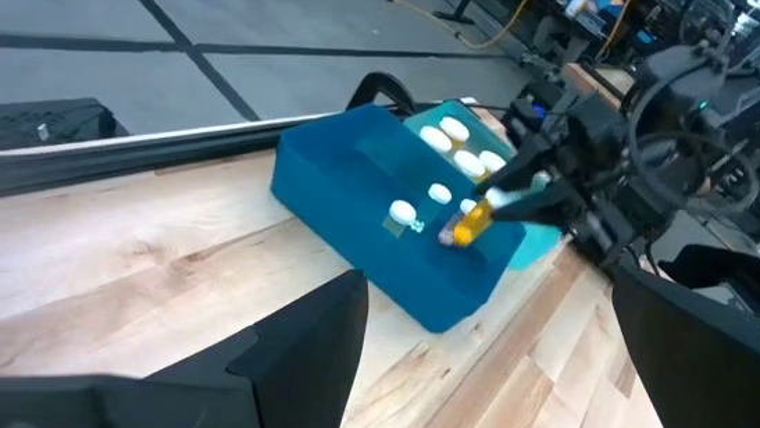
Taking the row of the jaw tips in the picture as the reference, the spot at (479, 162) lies above it.
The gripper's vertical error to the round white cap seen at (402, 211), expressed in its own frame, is 0.105 m down.
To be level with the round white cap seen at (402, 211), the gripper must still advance 0.335 m.
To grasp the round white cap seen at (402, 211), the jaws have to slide left.
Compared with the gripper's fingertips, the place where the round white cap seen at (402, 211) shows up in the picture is higher.
